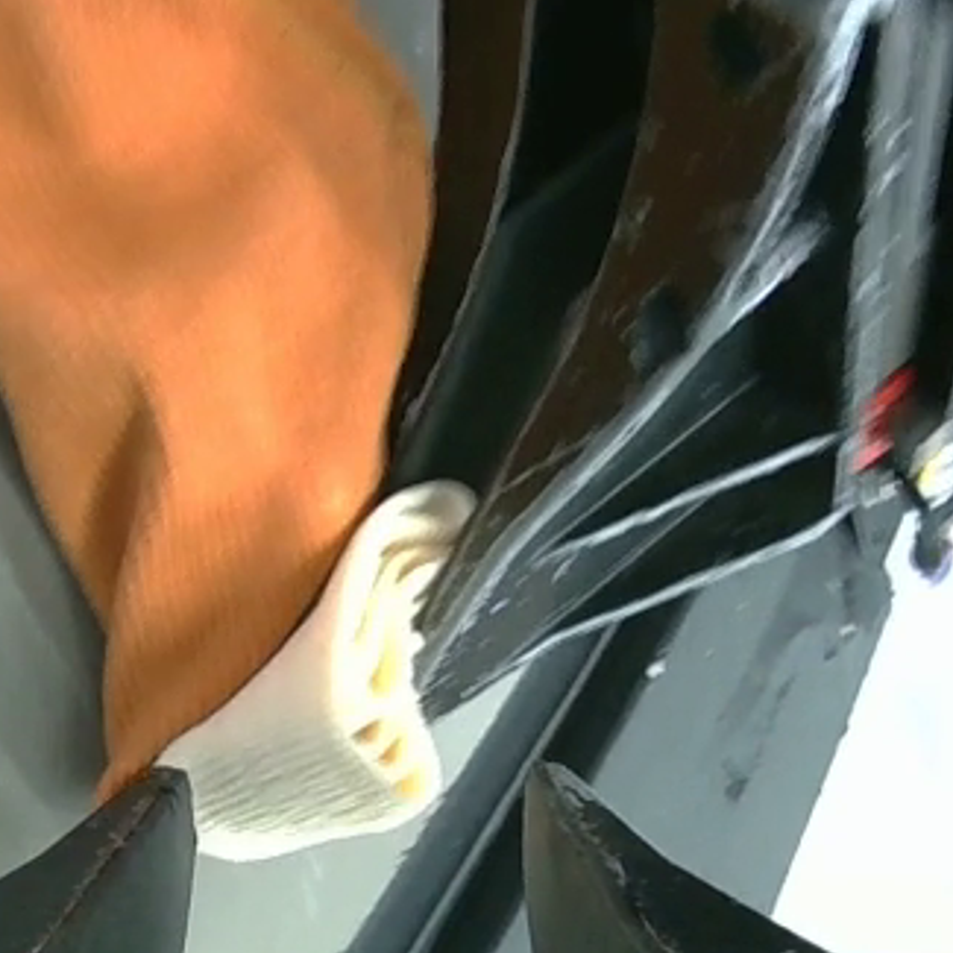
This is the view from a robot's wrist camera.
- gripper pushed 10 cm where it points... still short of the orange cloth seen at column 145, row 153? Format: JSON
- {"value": false}
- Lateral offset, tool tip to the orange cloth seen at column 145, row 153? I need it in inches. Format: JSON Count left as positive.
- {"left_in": 1.1}
